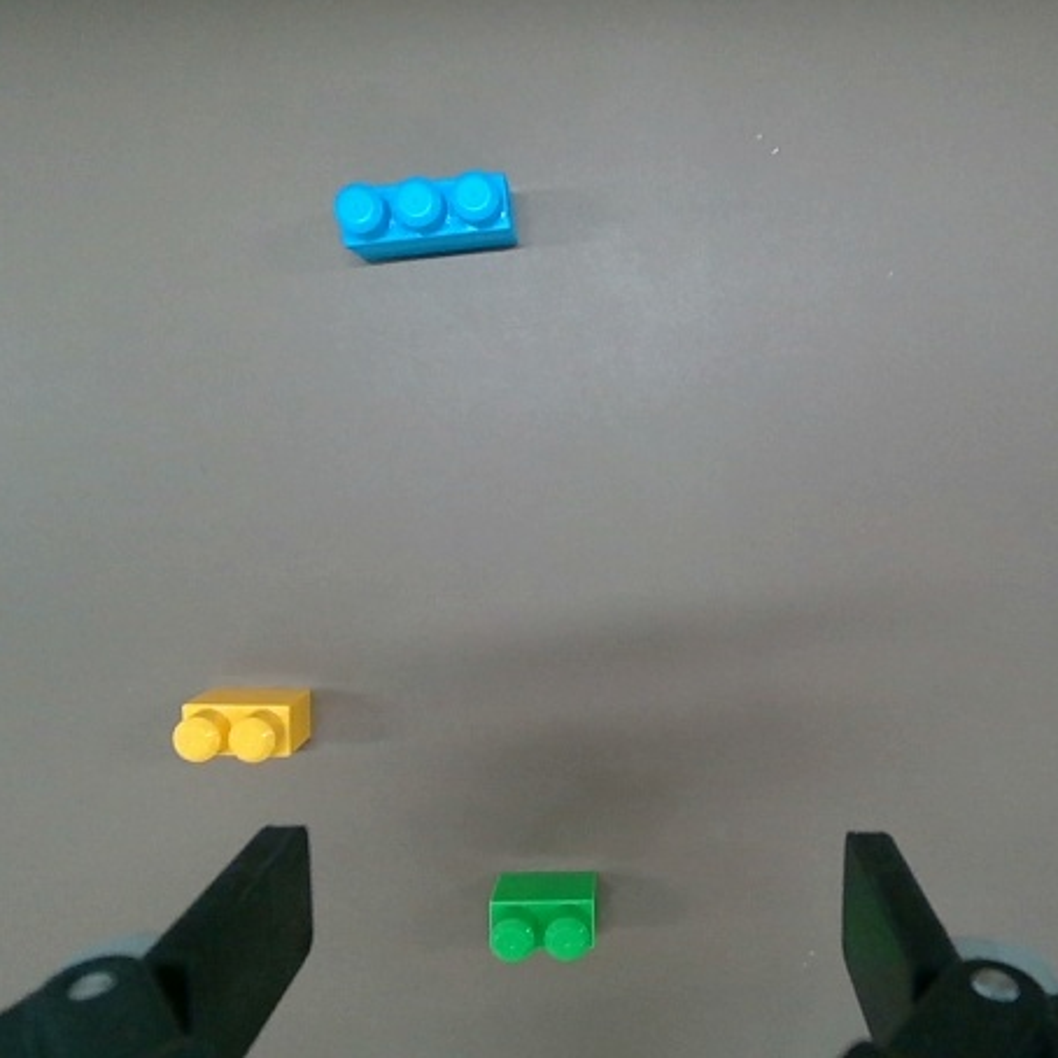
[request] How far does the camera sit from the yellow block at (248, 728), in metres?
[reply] 0.508
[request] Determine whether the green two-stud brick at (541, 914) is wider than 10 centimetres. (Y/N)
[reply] N
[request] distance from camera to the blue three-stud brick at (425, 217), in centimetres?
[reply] 49.1
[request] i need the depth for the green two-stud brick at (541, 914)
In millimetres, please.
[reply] 531
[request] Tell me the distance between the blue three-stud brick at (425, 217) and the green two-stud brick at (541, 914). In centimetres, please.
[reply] 40.4
